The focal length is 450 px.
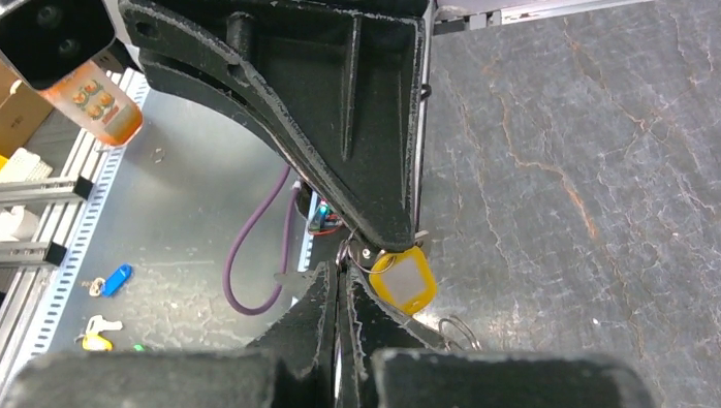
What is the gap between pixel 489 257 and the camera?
1.441 ft

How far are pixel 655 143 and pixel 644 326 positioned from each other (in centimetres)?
18.2

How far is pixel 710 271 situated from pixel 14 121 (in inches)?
107.67

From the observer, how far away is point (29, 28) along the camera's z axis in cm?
15.1

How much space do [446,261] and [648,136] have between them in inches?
9.10

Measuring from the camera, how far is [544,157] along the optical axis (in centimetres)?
47.0

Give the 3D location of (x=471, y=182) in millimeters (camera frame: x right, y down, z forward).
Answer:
(118, -23, 483)

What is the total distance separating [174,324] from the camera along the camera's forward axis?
50.6 cm

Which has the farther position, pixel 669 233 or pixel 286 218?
pixel 286 218

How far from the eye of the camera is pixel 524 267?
42.5 centimetres

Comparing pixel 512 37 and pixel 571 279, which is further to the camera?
pixel 512 37

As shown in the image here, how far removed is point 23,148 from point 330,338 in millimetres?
2743

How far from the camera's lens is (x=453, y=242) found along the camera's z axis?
18.00 inches

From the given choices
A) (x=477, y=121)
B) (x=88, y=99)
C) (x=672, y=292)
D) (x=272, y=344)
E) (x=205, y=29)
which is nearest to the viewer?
(x=272, y=344)

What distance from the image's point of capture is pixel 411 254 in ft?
0.526

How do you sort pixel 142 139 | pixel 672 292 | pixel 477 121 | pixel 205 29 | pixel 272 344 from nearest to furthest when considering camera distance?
pixel 272 344 < pixel 205 29 < pixel 672 292 < pixel 477 121 < pixel 142 139

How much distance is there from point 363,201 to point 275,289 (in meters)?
0.365

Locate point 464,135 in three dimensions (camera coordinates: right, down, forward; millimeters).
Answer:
(117, -77, 512)

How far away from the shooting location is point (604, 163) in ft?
1.471

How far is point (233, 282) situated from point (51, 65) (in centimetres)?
37.2

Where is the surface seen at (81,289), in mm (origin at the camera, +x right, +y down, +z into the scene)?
(-373, 115, 575)

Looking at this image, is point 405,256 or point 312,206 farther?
point 312,206

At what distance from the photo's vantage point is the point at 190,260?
543 mm
